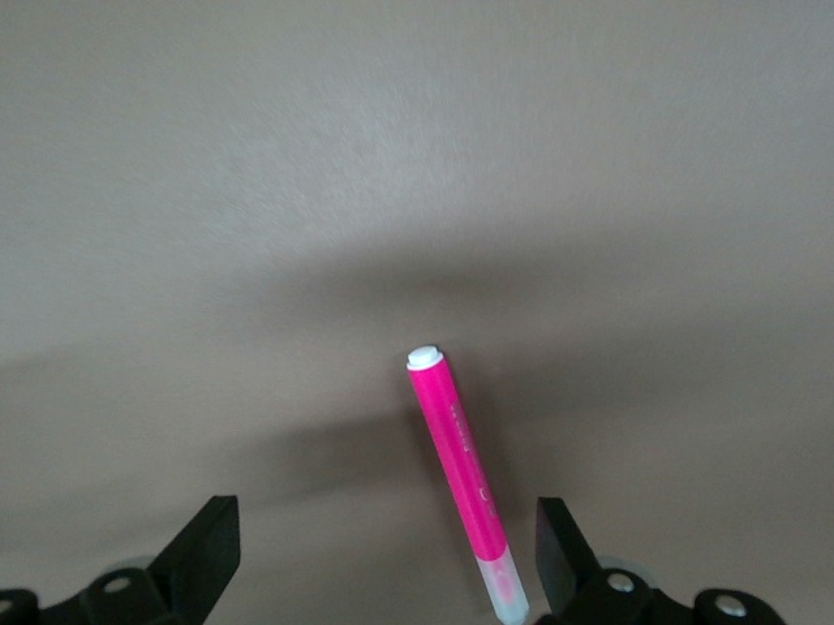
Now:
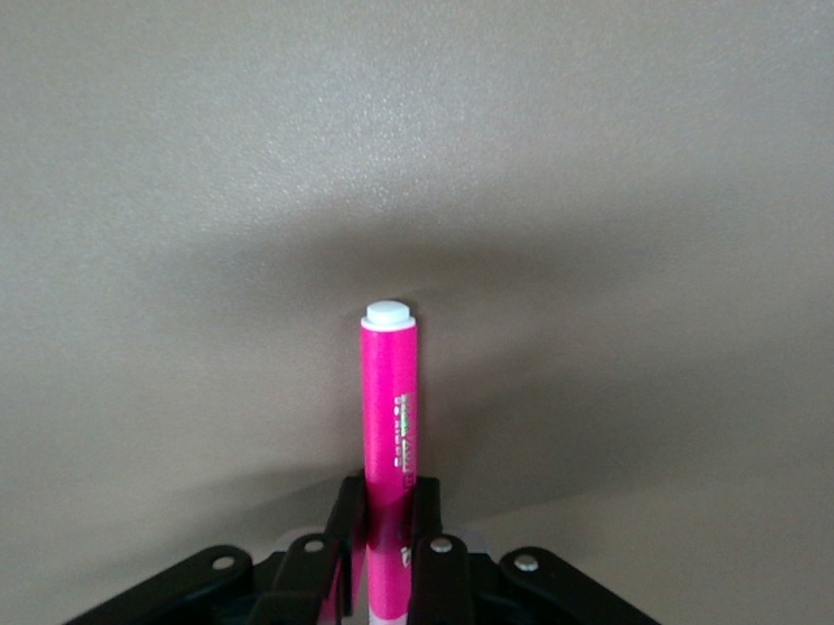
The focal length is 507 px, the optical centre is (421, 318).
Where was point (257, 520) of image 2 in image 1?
[352, 486]
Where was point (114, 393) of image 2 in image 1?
[263, 391]
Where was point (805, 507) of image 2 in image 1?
[741, 495]
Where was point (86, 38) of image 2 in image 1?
[279, 159]
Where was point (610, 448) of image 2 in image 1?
[604, 446]
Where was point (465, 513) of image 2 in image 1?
[500, 489]
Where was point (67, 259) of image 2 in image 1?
[245, 298]
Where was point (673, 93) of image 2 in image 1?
[654, 210]
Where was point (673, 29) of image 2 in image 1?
[655, 171]
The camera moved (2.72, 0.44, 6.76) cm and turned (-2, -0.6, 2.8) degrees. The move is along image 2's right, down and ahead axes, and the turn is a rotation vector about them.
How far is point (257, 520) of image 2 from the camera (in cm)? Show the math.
In image 1: (352, 486)
Lens distortion: small
With the camera's turn undone = (352, 486) rotated by (2, 0.6, -2.8) degrees = (366, 469)
Disparity in x = 366 - 257 = 109 px
Pixels from centre = 366 - 421 = -55 px
Depth = (focal length * move right - pixels from centre * move ahead) / disparity = (507 * 2.72 - (-55) * 6.76) / 109 = (1379.04 - (-371.8)) / 109 = 1750.84 / 109 = 16.1 cm
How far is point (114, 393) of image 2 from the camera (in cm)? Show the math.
In image 1: (263, 391)
Lens distortion: small
With the camera's turn undone = (263, 391) rotated by (2, 0.6, -2.8) degrees = (273, 380)
Disparity in x = 273 - 114 = 159 px
Pixels from centre = 273 - 421 = -148 px
Depth = (focal length * move right - pixels from centre * move ahead) / disparity = (507 * 2.72 - (-148) * 6.76) / 159 = (1379.04 - (-1000.48)) / 159 = 2379.52 / 159 = 15.0 cm
